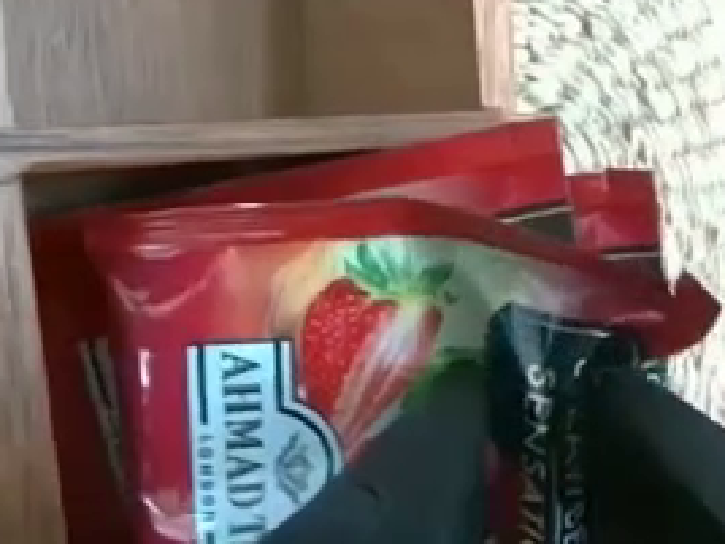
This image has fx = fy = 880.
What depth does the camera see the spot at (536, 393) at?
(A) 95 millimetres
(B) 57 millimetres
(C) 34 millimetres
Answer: (A) 95 millimetres
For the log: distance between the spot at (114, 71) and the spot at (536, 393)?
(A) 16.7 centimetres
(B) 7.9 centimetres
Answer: (B) 7.9 centimetres
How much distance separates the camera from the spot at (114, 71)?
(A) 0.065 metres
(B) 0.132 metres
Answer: (B) 0.132 metres
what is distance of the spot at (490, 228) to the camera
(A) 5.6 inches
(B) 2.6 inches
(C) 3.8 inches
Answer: (C) 3.8 inches
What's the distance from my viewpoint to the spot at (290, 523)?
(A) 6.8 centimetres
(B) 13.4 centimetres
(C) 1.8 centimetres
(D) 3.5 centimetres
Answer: (A) 6.8 centimetres
